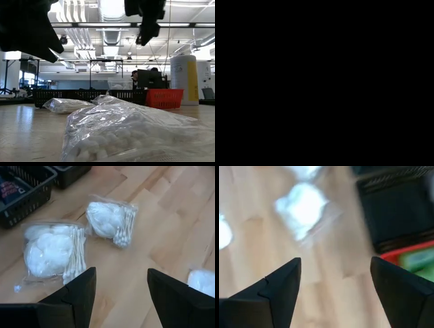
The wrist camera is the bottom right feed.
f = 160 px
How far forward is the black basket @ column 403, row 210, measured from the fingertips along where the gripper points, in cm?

Approximately 17.5 cm

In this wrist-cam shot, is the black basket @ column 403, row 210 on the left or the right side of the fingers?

Right

